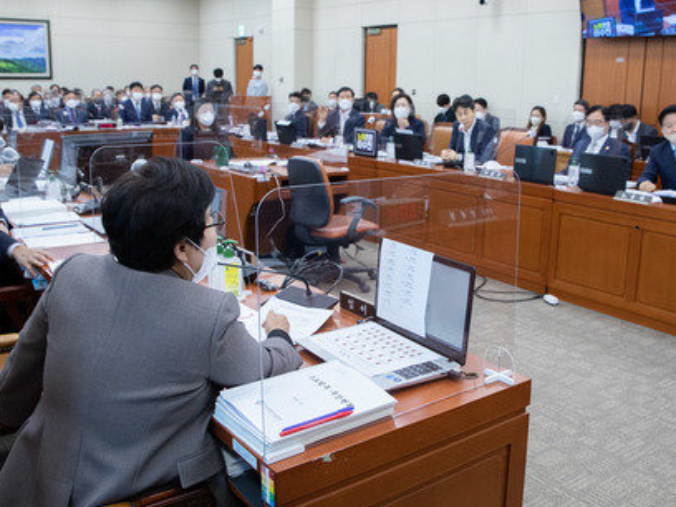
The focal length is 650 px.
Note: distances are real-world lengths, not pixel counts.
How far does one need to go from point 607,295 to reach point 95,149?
367 cm

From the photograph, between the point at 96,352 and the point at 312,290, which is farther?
the point at 312,290

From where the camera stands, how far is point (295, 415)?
1.37 m

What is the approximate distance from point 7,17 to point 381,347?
15679 millimetres

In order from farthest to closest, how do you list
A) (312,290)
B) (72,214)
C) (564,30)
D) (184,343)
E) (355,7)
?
(355,7) → (564,30) → (72,214) → (312,290) → (184,343)

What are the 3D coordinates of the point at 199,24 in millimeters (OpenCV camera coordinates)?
(-3478, -5808, 16560)

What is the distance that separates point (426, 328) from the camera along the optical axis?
1.77 meters

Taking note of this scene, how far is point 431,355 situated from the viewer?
1.73m

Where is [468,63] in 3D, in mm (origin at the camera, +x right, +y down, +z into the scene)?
(1902, -2770, 9306)

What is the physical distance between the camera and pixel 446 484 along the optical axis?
1.53 meters

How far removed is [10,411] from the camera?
1638 mm

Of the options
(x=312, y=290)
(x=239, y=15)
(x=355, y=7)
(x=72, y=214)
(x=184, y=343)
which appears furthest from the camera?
(x=239, y=15)

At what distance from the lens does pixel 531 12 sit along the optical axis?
8300mm

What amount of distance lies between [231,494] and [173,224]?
1.99 feet

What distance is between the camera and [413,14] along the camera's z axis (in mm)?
10149

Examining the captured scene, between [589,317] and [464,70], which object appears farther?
[464,70]

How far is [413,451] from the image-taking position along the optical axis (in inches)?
57.3

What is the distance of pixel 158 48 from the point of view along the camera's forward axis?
16190 mm

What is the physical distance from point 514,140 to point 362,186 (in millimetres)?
5269

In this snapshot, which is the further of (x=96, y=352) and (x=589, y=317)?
(x=589, y=317)

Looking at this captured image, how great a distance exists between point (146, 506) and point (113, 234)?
0.55 m

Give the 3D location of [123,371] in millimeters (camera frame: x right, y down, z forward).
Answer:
(-428, 237, 1337)

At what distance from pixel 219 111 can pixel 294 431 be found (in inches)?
284
